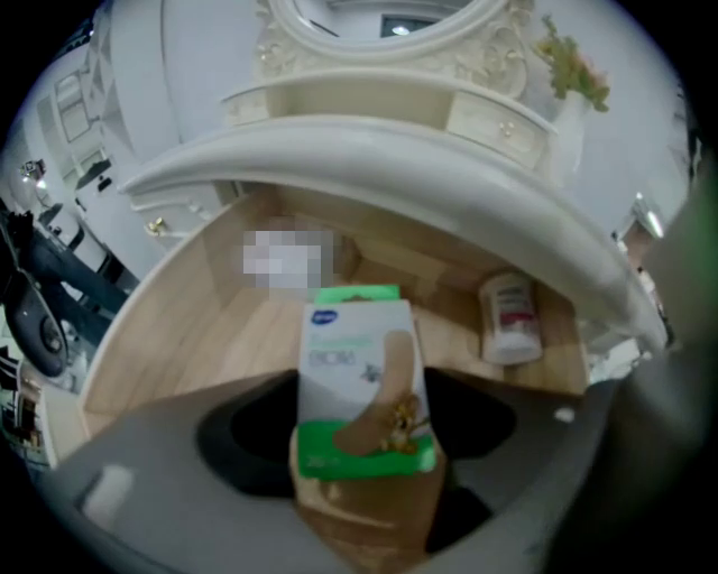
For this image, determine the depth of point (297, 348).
approximately 13.0 cm

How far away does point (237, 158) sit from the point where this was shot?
approximately 6.7 cm

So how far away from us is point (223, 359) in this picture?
approximately 11.6 cm

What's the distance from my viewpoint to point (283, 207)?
approximately 16.8 cm

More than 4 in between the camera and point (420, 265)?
yes

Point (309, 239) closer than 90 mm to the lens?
no

